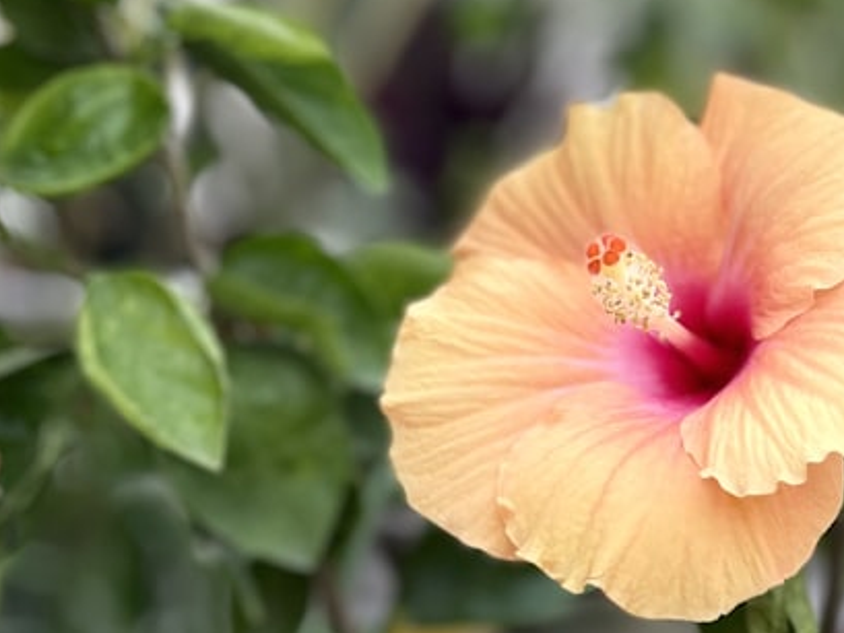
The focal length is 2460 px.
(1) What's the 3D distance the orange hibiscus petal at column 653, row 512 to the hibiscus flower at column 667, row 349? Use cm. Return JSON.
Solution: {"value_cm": 6.8}
